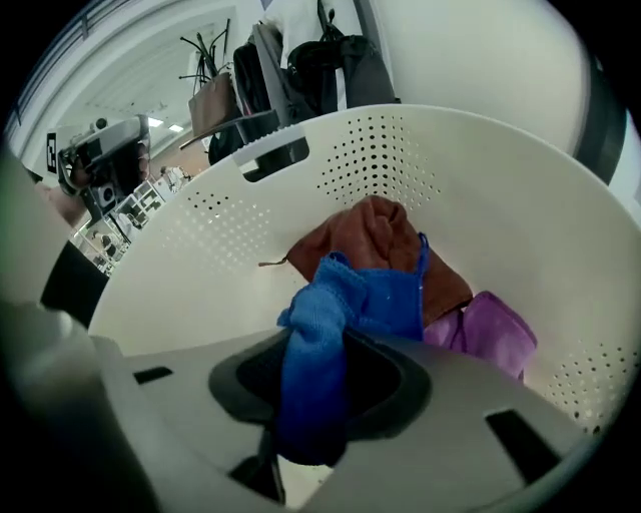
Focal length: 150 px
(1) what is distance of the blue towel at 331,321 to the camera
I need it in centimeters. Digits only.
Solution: 9.7
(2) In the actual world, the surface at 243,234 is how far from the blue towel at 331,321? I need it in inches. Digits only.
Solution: 5.5
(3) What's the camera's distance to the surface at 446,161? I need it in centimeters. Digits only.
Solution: 8.7
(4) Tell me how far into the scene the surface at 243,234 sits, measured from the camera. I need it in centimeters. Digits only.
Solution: 17.0
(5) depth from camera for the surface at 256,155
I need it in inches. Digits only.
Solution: 4.9
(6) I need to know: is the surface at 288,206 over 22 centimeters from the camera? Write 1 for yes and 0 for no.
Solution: 0
